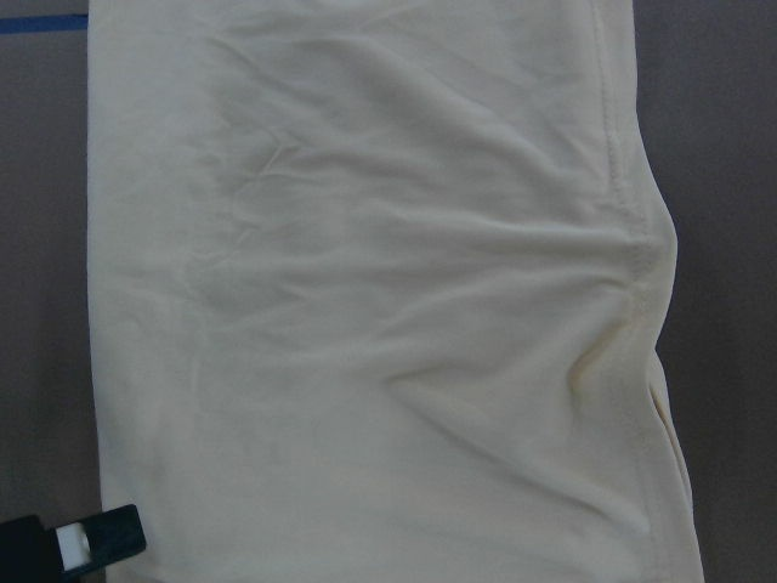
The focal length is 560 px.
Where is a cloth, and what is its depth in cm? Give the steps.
Pixel: (381, 233)
Endpoints: (90, 291), (669, 291)
Apparent size = 669 − 90 = 579 px
Physical size ≈ 29.0 cm
Distance = focal length × physical size ÷ apparent size = 560 × 29.0 ÷ 579 = 28.0 cm
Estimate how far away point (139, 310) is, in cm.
29.8
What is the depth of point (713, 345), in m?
0.260
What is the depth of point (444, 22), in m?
0.284
